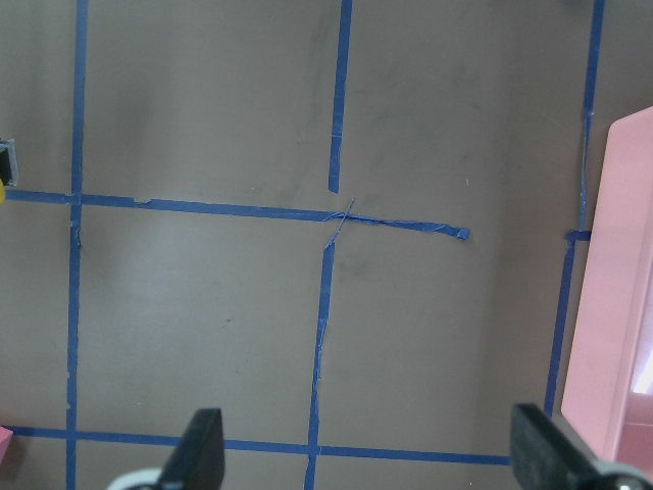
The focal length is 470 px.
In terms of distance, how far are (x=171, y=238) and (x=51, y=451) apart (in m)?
0.251

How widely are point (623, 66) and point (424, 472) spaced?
17.35 inches

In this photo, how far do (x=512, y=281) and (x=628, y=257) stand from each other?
0.102m

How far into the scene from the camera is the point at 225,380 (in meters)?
0.469

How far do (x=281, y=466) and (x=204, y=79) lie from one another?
0.386 metres

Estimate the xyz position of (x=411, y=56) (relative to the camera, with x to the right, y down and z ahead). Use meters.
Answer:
(0.078, -0.177, 0.441)

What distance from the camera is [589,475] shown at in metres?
0.111

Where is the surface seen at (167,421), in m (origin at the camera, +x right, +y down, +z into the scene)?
(-0.160, 0.174, 0.472)

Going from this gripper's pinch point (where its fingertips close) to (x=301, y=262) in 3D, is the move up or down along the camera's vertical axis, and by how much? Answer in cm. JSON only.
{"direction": "up", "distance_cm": 4.2}

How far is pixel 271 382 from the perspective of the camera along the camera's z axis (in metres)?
0.470

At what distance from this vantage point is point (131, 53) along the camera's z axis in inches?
17.17

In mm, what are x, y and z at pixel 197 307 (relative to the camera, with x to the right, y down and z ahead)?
(-127, 59, 461)

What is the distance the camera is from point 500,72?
444 mm

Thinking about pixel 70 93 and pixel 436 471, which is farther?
pixel 436 471

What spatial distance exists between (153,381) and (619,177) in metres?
0.477

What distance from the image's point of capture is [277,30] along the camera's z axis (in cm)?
43.6

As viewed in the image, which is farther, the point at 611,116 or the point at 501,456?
the point at 501,456

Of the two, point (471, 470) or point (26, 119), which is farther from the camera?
point (471, 470)

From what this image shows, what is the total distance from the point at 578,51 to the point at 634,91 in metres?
0.067

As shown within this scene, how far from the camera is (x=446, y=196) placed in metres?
0.455

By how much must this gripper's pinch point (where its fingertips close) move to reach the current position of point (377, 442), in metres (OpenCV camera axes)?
(0.038, 0.140, 0.318)

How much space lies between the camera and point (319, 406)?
0.474m

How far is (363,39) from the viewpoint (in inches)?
17.26

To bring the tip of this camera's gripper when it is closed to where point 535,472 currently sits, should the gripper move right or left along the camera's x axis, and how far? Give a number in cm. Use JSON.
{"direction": "right", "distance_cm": 4.4}

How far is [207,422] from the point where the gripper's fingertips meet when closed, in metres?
0.054
